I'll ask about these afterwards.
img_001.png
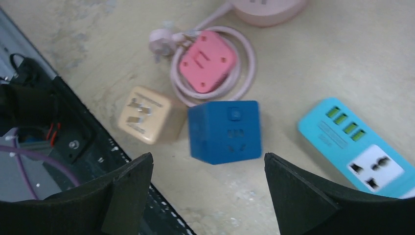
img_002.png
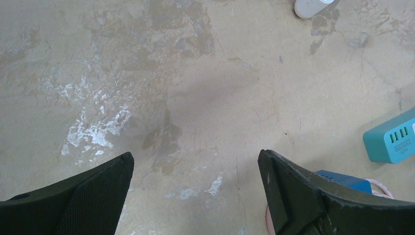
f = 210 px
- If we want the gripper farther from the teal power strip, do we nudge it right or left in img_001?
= left
